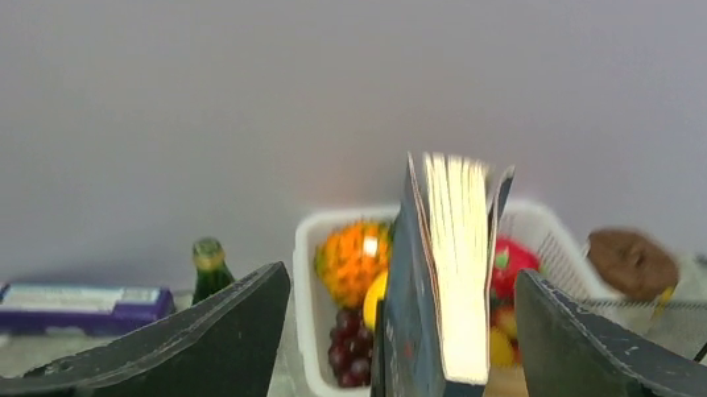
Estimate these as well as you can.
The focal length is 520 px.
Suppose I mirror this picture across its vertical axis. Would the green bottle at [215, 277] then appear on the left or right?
Right
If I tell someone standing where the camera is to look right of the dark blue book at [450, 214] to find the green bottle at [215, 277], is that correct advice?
No
